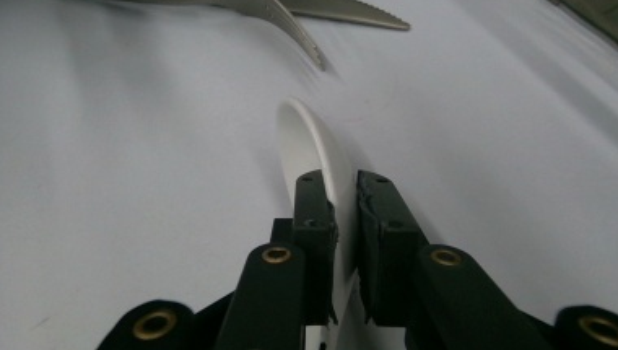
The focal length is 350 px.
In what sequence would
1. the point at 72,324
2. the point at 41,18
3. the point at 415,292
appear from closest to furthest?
1. the point at 415,292
2. the point at 72,324
3. the point at 41,18

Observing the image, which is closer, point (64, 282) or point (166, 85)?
point (64, 282)

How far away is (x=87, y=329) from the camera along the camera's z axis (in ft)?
0.39

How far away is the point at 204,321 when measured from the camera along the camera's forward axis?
6.1cm

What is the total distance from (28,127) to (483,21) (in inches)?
8.24

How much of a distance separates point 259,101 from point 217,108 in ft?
0.06

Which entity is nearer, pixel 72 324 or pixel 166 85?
pixel 72 324

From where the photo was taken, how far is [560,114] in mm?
127

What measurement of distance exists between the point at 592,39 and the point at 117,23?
21.8 centimetres

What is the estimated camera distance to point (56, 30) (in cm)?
18.9

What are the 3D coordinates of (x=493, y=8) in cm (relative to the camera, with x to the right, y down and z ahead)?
(8.0, -7.2, 15.2)

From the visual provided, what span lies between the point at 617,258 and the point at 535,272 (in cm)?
2.3

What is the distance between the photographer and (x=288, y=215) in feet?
0.40

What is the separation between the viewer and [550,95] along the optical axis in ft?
0.43

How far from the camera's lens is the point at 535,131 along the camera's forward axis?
0.12 m

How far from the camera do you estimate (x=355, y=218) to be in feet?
0.29

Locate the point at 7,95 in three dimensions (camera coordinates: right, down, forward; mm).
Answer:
(-149, -39, 172)

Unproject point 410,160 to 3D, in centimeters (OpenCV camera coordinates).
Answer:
(3.6, -0.5, 12.7)

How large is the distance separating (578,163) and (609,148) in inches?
0.47

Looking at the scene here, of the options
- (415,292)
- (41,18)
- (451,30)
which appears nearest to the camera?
(415,292)

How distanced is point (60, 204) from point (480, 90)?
6.76 inches

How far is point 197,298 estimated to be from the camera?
0.12 meters
